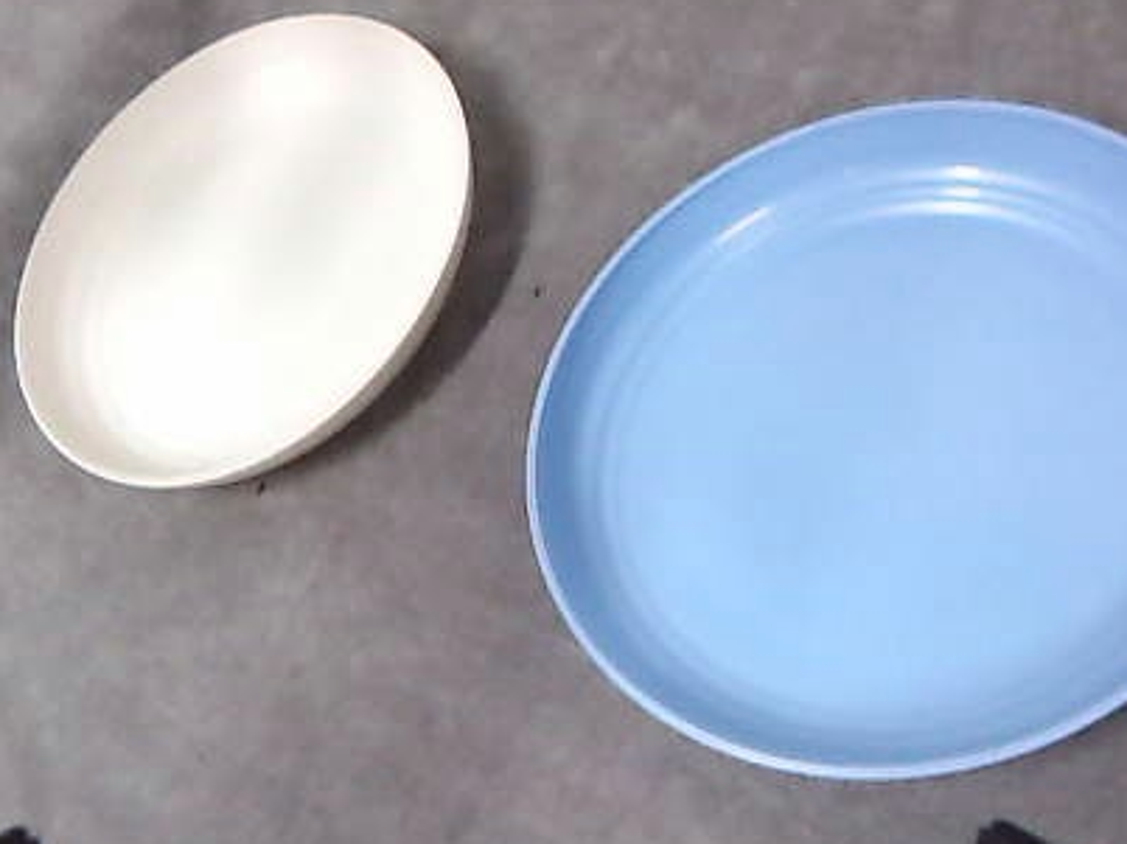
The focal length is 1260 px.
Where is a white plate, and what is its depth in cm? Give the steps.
Location: (250, 245)
Endpoints: (56, 448), (442, 62)
Apparent size = √((442 − 56)² + (448 − 62)²) = 546 px
Actual size ≈ 20.0 cm
Depth = focal length × actual size ÷ apparent size = 1260 × 20.0 ÷ 546 = 46.2 cm
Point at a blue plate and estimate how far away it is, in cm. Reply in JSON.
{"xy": [904, 444], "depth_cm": 35.6}
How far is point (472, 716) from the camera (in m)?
0.389
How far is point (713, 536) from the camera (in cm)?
36.8
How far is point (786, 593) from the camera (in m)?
0.355
